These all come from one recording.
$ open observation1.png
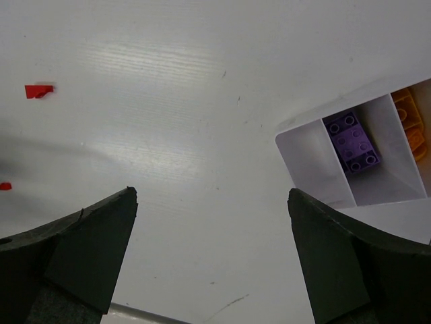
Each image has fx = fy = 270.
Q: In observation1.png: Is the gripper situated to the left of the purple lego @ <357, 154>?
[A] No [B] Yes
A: [B] Yes
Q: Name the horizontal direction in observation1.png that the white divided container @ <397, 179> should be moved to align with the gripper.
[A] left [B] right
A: [A] left
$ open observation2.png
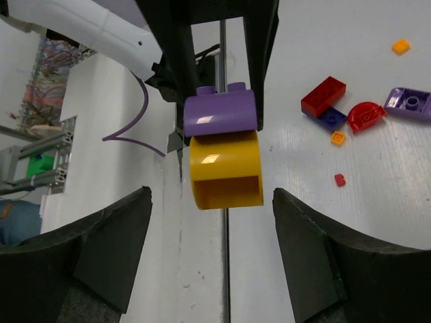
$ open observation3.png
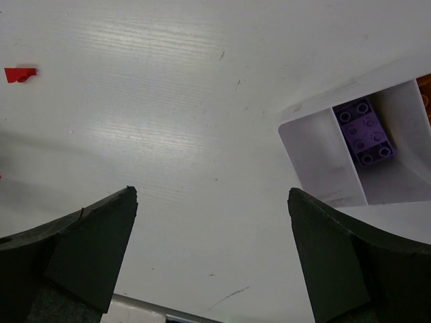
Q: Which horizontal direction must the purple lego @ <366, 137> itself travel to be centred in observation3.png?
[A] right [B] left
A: [B] left
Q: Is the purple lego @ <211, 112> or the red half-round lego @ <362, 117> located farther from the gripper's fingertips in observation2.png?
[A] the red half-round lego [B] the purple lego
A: [A] the red half-round lego
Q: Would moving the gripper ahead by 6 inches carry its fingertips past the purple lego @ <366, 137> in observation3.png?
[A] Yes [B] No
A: [A] Yes
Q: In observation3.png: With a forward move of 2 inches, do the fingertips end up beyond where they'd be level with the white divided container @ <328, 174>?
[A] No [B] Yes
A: [A] No
